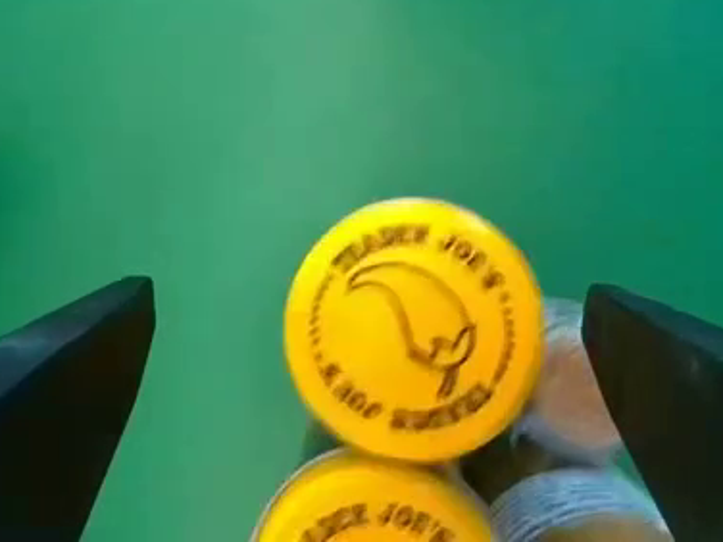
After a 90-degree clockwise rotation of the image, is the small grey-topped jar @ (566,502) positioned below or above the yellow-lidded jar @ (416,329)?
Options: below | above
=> below
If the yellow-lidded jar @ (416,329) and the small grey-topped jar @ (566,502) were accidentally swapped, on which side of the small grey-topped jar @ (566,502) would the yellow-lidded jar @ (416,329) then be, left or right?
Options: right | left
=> right
